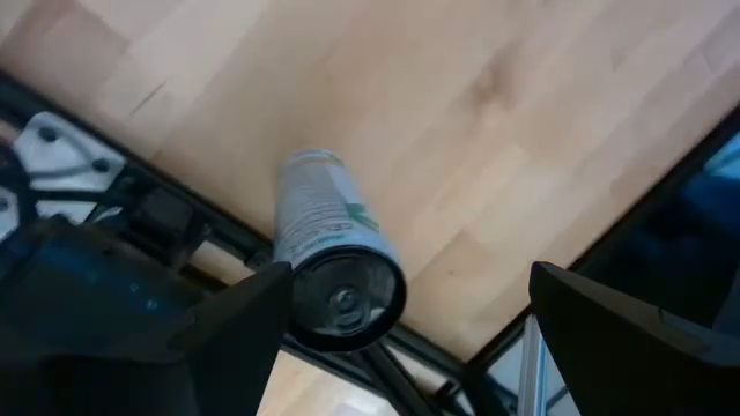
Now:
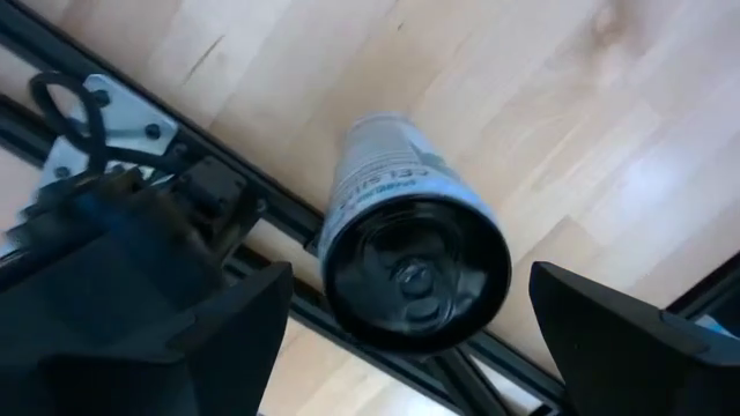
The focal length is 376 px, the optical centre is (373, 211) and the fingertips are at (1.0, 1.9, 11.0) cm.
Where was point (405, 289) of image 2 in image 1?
[336, 307]
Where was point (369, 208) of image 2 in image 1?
[313, 255]
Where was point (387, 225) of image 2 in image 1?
[325, 265]
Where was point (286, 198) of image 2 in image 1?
[228, 221]
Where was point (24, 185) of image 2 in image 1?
out of view
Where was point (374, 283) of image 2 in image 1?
[315, 303]
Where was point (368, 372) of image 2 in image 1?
[301, 368]
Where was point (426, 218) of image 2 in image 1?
[351, 260]
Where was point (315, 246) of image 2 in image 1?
[257, 264]
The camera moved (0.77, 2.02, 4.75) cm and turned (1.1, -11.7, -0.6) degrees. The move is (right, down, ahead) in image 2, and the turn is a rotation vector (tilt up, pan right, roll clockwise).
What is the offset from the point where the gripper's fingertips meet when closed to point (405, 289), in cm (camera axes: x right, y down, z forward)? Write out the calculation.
Match in image 1: (336, 307)
Lens distortion: small
With the camera's turn undone = (336, 307) rotated by (-1.1, 11.7, 0.6) degrees = (412, 315)
Parallax in y = 315 − 289 = 26 px
Pixels from centre = 315 − 211 = 104 px
Depth = (focal length × move down − pixels from centre × move ahead) ÷ parallax = (376 × 2.02 − 104 × 4.75) ÷ 26 = (759.52 − 494) ÷ 26 = 265.52 ÷ 26 = 10.2 cm
Right of the camera = (x − centre x) × depth ÷ focal length = (405 − 373) × 10.2 ÷ 376 = 0.9 cm
Down from the camera = (y − centre y) × depth ÷ focal length = (289 − 211) × 10.2 ÷ 376 = 2.1 cm
From the fingertips = (right, down, depth) − fingertips = (0.9, 2.1, 10.2) − (1.0, 1.9, 11.0) = (-0.1, 0.2, -0.8) cm
Between the fingers? yes
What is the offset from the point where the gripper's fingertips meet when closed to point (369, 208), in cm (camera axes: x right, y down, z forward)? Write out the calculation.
Match in image 1: (313, 255)
Lens distortion: small
With the camera's turn undone = (313, 255) rotated by (-1.1, 11.7, 0.6) degrees = (390, 262)
Parallax in y = 262 − 208 = 54 px
Pixels from centre = 262 − 211 = 51 px
Depth = (focal length × move down − pixels from centre × move ahead) ÷ parallax = (376 × 2.02 − 51 × 4.75) ÷ 54 = (759.52 − 242.25) ÷ 54 = 517.27 ÷ 54 = 9.6 cm
Right of the camera = (x − centre x) × depth ÷ focal length = (369 − 373) × 9.6 ÷ 376 = -0.1 cm
Down from the camera = (y − centre y) × depth ÷ focal length = (208 − 211) × 9.6 ÷ 376 = -0.1 cm
From the fingertips = (right, down, depth) − fingertips = (-0.1, -0.1, 9.6) − (1.0, 1.9, 11.0) = (-1.1, -2.0, -1.4) cm
Between the fingers? no
